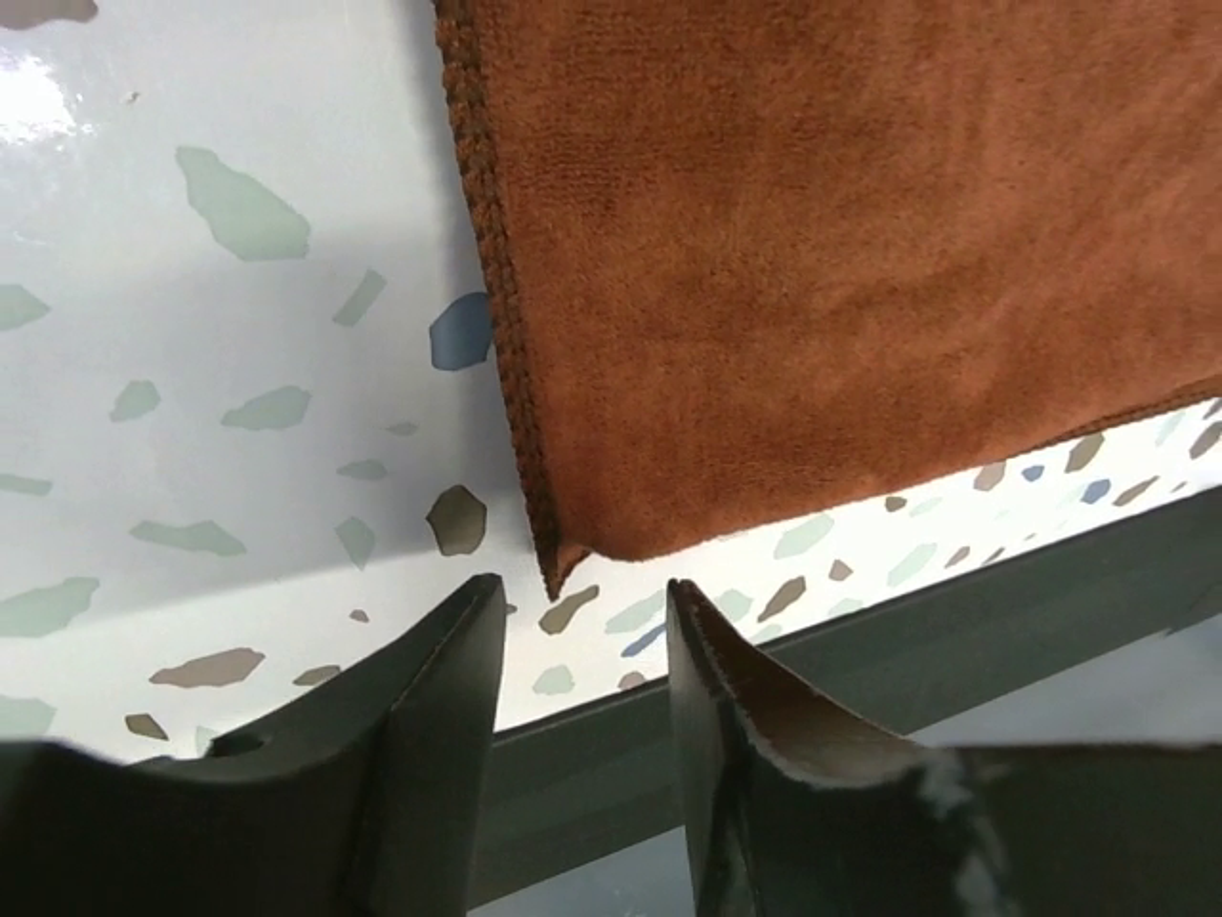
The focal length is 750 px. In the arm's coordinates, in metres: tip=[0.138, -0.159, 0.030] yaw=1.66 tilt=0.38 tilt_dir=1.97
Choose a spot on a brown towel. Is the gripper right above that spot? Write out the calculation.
Brown towel: pixel (825, 253)
Spot straight below the gripper: (560, 536)
Error right in the image ~ 0.054 m
Error up in the image ~ 0.055 m
Image right, in the arm's axes = (cos(yaw), sin(yaw)) = (cos(1.66), sin(1.66)) = (-0.089, 0.996)
Image up, in the arm's axes = (-sin(yaw), cos(yaw)) = (-0.996, -0.089)
Move = error right * image right + error up * image up = 0.054 * (-0.089, 0.996) + 0.055 * (-0.996, -0.089) = (-0.060, 0.049) m
Target = tip + move = (0.138, -0.159) + (-0.060, 0.049) = (0.078, -0.110) m
Length of the move = sqrt((-0.060)**2 + 0.049**2) = 0.077 m
Lined up (within 0.02 m)? 0.077 >= 0.02, so no
